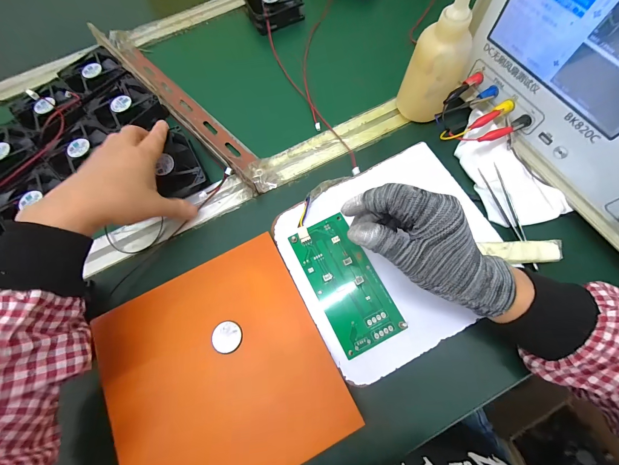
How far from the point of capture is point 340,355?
0.261 m

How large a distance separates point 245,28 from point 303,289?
45.0cm

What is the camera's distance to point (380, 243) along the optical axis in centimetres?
22.8

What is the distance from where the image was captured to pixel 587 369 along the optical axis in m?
0.221

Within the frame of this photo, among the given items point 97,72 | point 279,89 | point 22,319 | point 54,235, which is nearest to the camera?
point 22,319

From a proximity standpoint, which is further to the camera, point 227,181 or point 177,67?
point 177,67

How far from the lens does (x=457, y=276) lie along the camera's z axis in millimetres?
214

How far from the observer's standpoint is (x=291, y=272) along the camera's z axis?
0.948 ft

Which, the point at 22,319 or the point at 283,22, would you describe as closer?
the point at 22,319

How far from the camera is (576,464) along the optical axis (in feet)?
2.129

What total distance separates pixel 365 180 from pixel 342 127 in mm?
93

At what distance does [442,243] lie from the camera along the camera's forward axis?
21.0 cm

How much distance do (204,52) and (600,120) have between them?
1.688 feet

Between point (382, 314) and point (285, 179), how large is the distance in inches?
7.61

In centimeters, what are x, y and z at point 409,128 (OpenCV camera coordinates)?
(13.0, -13.5, 35.8)

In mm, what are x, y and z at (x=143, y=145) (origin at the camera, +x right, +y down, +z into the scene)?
(-171, -89, 286)

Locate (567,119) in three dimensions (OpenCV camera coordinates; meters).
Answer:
(0.250, -0.110, 0.268)

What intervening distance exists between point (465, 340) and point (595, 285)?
0.114 m

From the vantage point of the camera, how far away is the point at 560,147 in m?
0.285

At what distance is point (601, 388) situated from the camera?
0.210 meters

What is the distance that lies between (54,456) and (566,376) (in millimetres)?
391

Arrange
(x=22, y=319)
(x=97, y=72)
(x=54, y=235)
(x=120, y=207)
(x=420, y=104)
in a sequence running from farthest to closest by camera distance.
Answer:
(x=97, y=72) > (x=420, y=104) > (x=120, y=207) > (x=54, y=235) > (x=22, y=319)

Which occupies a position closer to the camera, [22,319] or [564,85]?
[22,319]
